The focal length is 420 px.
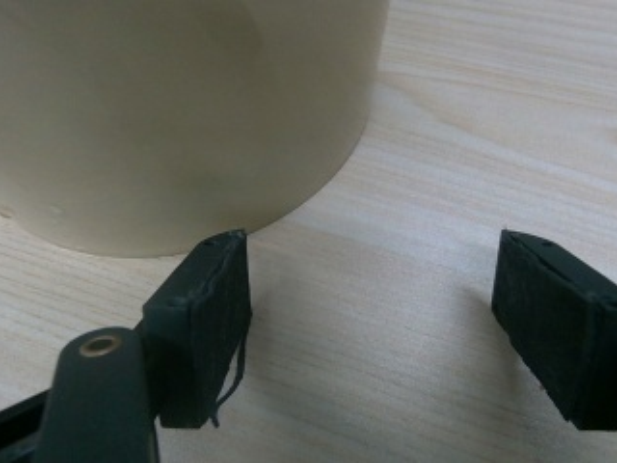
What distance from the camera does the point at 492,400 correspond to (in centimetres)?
10.1

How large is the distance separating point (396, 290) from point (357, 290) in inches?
0.43

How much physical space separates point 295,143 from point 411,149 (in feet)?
0.162

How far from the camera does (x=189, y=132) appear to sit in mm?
90

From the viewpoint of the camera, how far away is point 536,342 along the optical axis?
0.254 ft

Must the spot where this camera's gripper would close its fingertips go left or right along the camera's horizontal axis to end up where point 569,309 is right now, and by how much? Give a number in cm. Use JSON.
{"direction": "right", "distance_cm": 2.8}

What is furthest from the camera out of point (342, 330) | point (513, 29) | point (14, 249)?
point (513, 29)

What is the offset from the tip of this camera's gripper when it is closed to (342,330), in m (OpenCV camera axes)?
(-0.007, 0.018, 0.001)

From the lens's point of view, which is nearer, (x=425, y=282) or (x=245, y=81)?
(x=245, y=81)

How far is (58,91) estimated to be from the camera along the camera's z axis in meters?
0.073

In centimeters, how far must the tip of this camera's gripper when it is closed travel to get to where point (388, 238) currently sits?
1.7

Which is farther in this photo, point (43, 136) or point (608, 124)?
point (608, 124)

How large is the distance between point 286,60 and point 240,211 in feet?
0.148

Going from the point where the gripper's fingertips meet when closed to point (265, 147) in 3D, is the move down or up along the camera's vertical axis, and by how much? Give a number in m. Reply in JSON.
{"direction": "up", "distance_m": 0.029}

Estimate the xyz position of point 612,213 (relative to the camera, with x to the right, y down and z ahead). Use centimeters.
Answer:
(9.5, -0.6, 12.4)

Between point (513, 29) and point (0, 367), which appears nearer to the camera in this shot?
point (0, 367)

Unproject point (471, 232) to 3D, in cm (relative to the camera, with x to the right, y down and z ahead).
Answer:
(4.9, 0.0, 12.4)

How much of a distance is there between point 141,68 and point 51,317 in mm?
82

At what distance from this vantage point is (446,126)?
0.476ft

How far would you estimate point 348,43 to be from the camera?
0.330ft

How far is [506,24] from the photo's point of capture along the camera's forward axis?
0.172 metres

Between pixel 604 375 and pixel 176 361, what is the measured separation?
2.68 inches

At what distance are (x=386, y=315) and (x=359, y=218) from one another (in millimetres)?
31

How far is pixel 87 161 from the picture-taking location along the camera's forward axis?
89 millimetres

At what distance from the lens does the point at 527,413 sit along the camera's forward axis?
3.88 inches

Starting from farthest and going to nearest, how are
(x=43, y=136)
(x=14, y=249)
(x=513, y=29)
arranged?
(x=513, y=29), (x=14, y=249), (x=43, y=136)

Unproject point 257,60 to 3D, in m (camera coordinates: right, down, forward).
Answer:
(-0.010, -0.034, 0.083)
